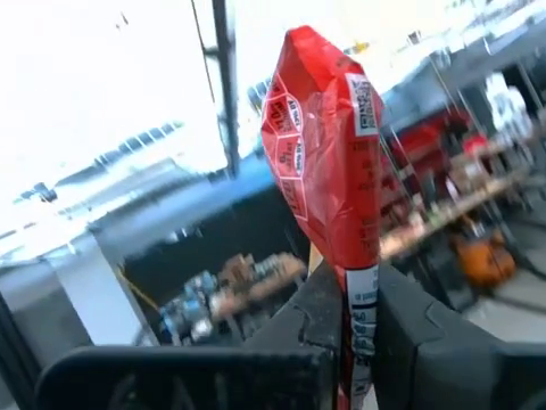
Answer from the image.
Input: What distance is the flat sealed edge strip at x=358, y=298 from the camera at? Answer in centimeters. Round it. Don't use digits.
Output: Eight centimetres
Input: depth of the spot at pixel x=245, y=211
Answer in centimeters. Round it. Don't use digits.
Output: Four hundred twenty-five centimetres
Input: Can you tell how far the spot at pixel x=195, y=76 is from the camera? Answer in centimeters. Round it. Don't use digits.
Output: Three hundred forty-three centimetres
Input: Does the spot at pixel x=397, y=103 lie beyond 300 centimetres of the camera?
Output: Yes
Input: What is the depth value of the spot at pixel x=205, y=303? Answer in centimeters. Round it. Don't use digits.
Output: Two hundred eighty-eight centimetres
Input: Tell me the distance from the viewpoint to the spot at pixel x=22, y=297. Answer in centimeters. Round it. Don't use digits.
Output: Four hundred thirty centimetres
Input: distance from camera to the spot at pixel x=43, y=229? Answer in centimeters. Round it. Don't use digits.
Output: Four hundred twenty-one centimetres
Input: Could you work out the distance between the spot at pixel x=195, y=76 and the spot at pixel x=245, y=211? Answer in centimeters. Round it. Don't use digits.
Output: One hundred fifty-three centimetres
